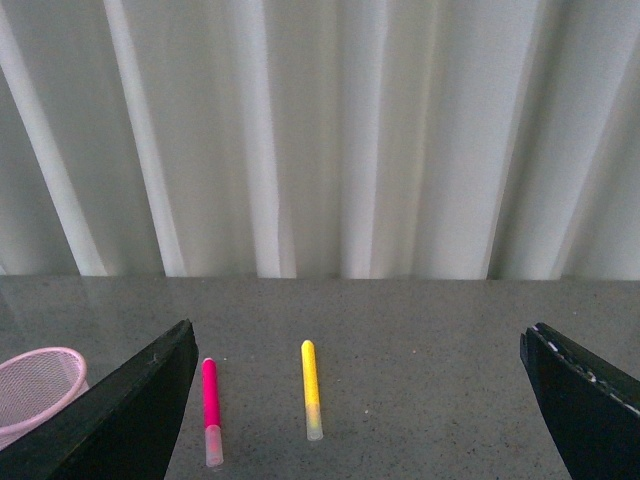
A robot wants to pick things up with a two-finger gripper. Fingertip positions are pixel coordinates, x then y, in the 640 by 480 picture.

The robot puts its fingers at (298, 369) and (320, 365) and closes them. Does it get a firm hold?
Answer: Yes

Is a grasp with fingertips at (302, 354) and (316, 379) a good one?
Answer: No

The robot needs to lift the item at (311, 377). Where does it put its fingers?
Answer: [[295, 380], [325, 378]]

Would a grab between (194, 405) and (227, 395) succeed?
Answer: Yes

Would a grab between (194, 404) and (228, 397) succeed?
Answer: Yes

